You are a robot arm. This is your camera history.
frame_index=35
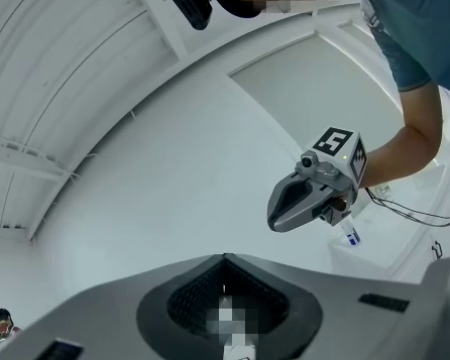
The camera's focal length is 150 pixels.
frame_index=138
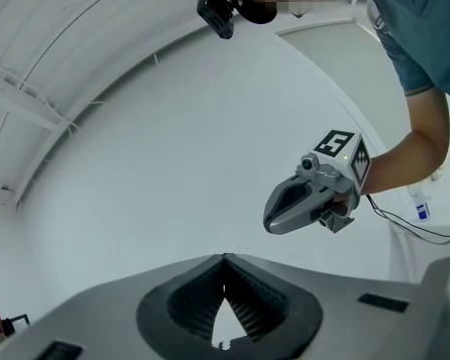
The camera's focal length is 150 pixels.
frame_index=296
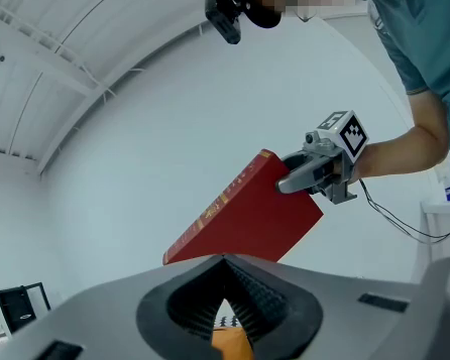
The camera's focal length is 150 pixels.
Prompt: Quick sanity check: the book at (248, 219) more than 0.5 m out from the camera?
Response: No

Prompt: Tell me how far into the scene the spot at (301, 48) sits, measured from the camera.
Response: 0.82 m

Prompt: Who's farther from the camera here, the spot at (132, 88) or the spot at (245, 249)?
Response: The spot at (132, 88)

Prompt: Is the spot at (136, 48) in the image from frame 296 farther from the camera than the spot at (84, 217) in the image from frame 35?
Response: No

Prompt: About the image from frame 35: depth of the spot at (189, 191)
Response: 1.12 m

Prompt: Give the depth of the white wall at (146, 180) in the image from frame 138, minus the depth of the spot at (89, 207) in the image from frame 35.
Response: -0.49 m

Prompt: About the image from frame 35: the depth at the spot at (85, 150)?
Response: 1.49 m

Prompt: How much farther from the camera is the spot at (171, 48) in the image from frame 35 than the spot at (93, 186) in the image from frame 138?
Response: 0.25 m

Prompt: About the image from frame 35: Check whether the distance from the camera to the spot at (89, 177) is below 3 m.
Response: Yes

